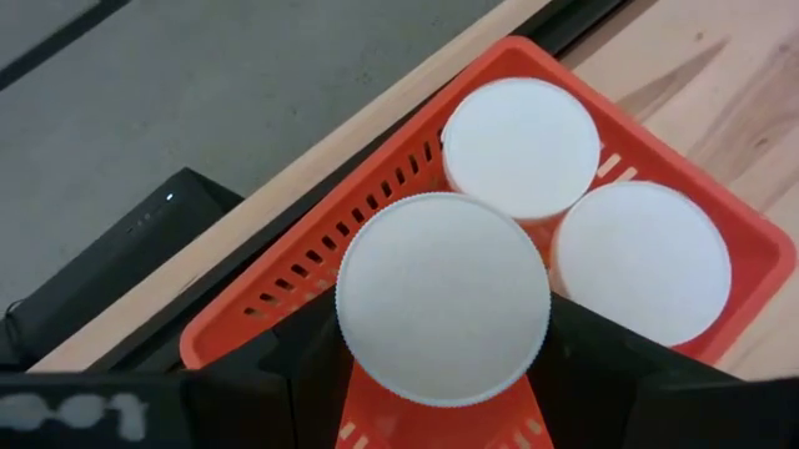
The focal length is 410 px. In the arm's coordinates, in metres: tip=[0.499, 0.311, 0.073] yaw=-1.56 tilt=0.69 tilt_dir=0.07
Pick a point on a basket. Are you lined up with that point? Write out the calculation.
Basket: at (292, 273)
Spot straight below the gripper: (439, 298)
Gap right in the picture ≈ -0.047 m
Gap up in the picture ≈ 0.013 m
Picture right, in the arm's axes = (cos(yaw), sin(yaw)) = (cos(-1.56), sin(-1.56)) = (0.011, -1.000)
Picture up, in the arm's axes = (-sin(yaw), cos(yaw)) = (1.000, 0.011)
Move = gap right · picture right + gap up · picture up = -0.047 · (0.011, -1.000) + 0.013 · (1.000, 0.011) = (0.012, 0.047) m
Goal = tip + move = (0.499, 0.311) + (0.012, 0.047) = (0.511, 0.358) m
Length of the move = √(0.012² + 0.047²) = 0.049 m
Lined up (within 0.02 m)? 0.049 ≥ 0.02, so no
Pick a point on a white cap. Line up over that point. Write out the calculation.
White cap: at (442, 288)
Spot straight below the gripper: (439, 298)
Gap right in the picture ≈ 0.000 m
Gap up in the picture ≈ -0.002 m
Picture right, in the arm's axes = (cos(yaw), sin(yaw)) = (cos(-1.56), sin(-1.56)) = (0.011, -1.000)
Picture up, in the arm's axes = (-sin(yaw), cos(yaw)) = (1.000, 0.011)
Move = gap right · picture right + gap up · picture up = 0.000 · (0.011, -1.000) + (-0.002) · (1.000, 0.011) = (-0.002, 0.000) m
Goal = tip + move = (0.499, 0.311) + (-0.002, 0.000) = (0.497, 0.311) m
Length of the move = √((-0.002)² + 0.000²) = 0.002 m
Already lined up (within 0.02 m)? 0.002 < 0.02, so yes
